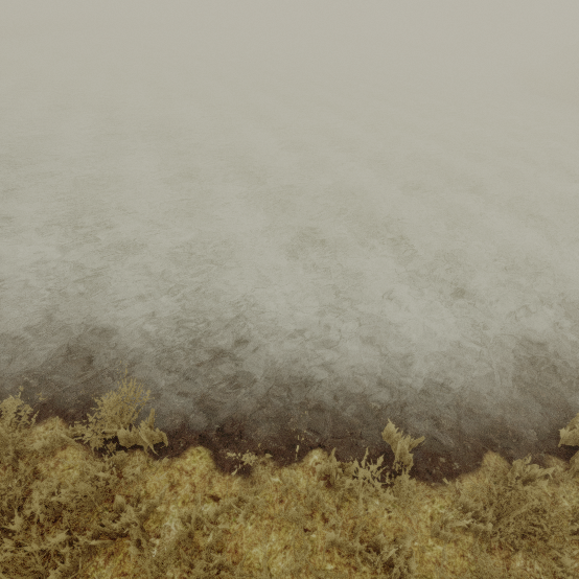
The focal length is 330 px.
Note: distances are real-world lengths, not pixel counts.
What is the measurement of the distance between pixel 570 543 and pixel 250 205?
29.0 feet

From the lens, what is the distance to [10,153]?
11.3m

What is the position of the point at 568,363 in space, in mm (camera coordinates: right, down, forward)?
(4521, 1204, 5289)

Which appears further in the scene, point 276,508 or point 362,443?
point 362,443

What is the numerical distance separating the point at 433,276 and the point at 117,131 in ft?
44.8

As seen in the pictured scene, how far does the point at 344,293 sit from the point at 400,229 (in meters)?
3.33

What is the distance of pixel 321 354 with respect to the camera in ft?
17.2

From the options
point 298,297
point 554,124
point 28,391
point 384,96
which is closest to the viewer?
point 28,391

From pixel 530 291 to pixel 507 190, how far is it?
6039 mm

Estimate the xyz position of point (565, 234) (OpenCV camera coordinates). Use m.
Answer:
(7.50, -1.47, 9.00)

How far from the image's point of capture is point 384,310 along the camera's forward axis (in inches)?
243

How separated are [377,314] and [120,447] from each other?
445cm

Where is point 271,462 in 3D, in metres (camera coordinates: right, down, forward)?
(-0.21, 2.02, 3.80)

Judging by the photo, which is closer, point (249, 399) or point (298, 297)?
point (249, 399)

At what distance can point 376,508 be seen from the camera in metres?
3.46

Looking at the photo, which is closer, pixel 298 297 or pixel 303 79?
pixel 298 297

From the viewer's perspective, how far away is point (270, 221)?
8797mm

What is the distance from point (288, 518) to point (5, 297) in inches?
236

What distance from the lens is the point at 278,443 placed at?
4.00m

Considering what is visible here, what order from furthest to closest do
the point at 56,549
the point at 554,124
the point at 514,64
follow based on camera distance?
the point at 514,64 → the point at 554,124 → the point at 56,549

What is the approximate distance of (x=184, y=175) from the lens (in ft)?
35.7

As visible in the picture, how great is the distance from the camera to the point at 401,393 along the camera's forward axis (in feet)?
15.4
